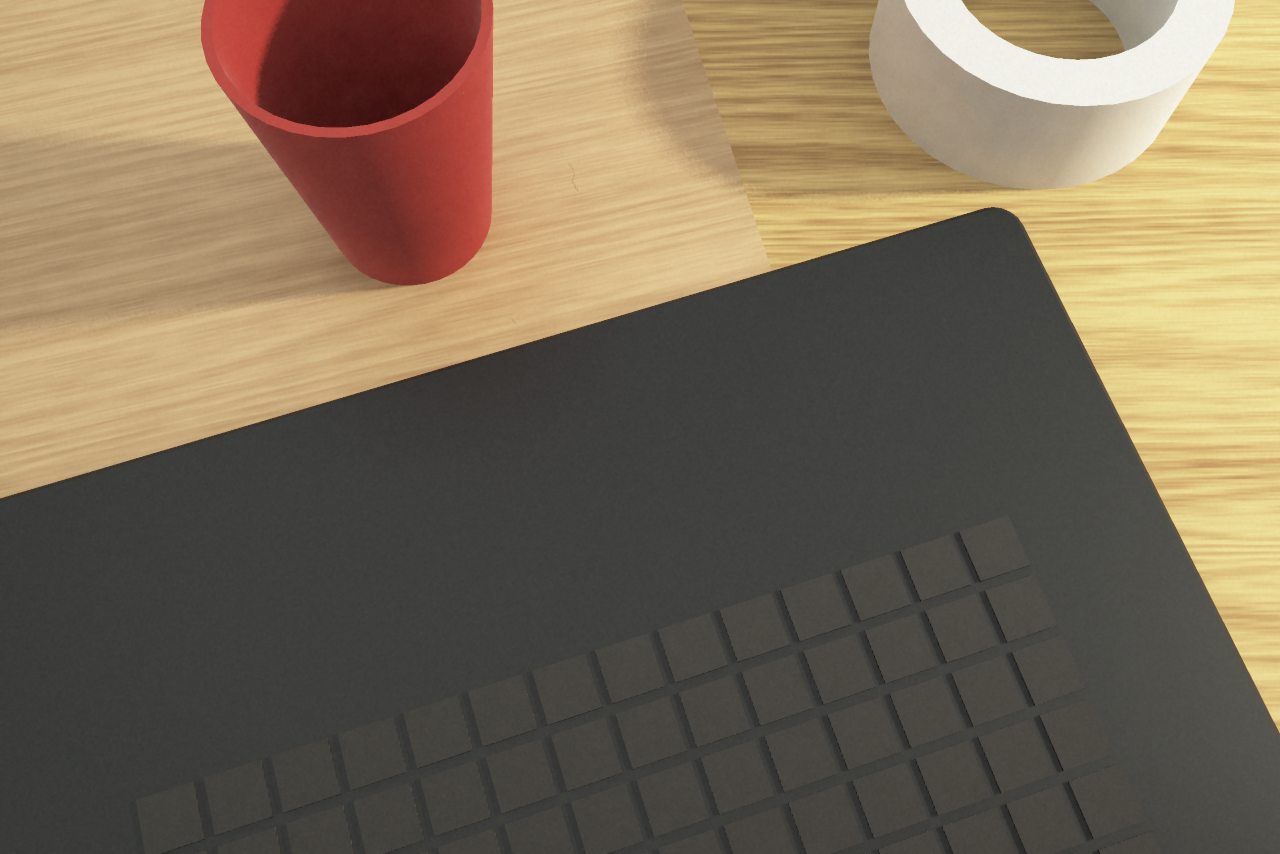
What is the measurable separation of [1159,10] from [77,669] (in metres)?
0.40

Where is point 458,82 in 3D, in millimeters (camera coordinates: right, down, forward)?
(-47, -89, 323)

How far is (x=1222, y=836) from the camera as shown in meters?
0.34

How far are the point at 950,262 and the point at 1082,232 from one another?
54 mm

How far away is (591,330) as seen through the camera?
39.8 centimetres

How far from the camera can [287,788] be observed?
34.5 centimetres

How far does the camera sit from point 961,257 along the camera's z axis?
0.41m

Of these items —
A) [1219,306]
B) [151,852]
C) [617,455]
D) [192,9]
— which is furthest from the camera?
[192,9]

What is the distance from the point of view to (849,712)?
353mm

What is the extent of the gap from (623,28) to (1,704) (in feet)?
0.99

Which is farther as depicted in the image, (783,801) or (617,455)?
(617,455)

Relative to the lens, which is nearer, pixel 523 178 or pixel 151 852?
pixel 151 852

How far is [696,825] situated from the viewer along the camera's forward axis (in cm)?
34.3

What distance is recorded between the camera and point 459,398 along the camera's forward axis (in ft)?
1.28

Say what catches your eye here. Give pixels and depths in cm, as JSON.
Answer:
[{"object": "cup", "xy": [367, 72], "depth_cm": 39.7}]

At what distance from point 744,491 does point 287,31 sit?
0.19 m

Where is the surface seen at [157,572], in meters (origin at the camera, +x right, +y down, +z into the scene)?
(-0.143, 0.043, 0.369)

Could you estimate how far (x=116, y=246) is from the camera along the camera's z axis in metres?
0.42
